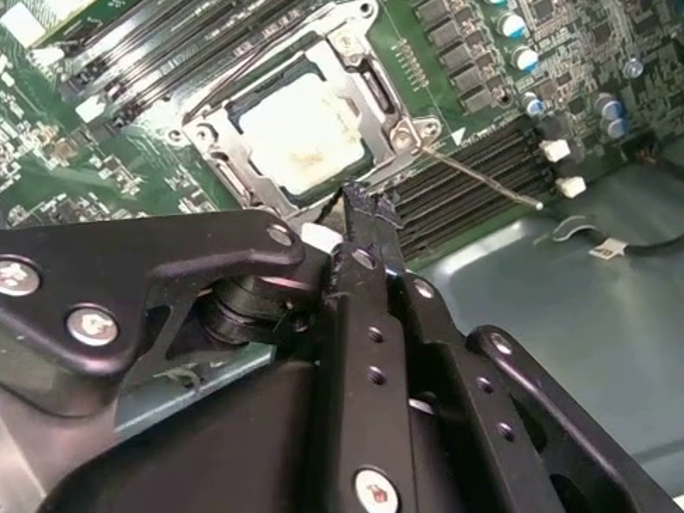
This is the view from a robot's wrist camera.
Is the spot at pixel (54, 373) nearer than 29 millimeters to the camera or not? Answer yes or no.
no

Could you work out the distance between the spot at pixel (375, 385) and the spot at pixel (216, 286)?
41 millimeters

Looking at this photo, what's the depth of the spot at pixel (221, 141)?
231 millimeters

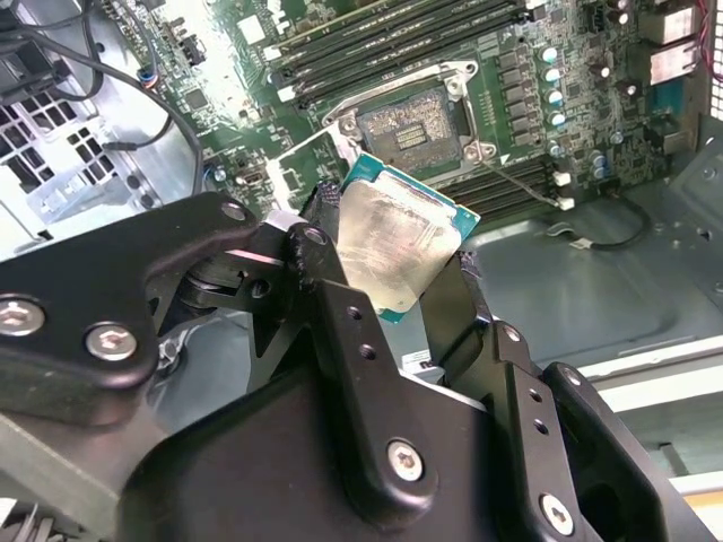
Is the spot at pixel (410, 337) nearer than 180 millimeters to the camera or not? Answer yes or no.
no

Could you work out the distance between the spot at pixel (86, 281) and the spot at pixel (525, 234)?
312 millimeters

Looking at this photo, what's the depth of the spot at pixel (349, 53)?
268 millimeters

